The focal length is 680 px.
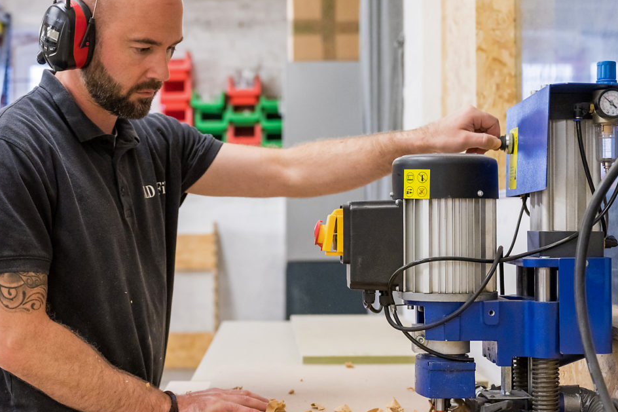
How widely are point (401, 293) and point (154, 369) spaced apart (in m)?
0.60

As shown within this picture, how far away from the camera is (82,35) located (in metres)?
1.19

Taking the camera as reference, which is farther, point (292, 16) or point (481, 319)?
point (292, 16)

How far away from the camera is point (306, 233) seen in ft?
15.3

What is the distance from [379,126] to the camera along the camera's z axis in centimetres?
326

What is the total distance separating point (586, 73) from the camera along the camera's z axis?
1426 millimetres

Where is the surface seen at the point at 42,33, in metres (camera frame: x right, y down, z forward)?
(-0.48, -0.31, 1.19)

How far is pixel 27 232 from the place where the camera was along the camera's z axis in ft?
3.38

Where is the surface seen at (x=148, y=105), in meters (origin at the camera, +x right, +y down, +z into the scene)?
(-0.31, -0.19, 1.30)

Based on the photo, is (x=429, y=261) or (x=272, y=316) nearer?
(x=429, y=261)

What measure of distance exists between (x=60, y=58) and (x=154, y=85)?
18 cm

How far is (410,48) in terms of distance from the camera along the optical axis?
2.73m

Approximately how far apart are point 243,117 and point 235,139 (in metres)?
0.18

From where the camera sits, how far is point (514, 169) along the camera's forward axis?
1.12 m

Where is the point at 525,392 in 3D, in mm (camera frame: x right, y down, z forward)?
(321, 278, 1033)

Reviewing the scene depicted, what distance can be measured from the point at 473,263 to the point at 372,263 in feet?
0.47

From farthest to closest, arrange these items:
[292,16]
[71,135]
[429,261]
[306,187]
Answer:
[292,16], [306,187], [71,135], [429,261]

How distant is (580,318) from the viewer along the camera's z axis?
907mm

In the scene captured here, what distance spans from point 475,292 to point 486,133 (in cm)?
47

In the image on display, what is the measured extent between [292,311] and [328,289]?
0.98ft

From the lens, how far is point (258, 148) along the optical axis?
1722 mm

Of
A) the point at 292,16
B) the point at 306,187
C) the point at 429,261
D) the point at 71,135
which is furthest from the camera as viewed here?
the point at 292,16

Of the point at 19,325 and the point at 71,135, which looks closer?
the point at 19,325
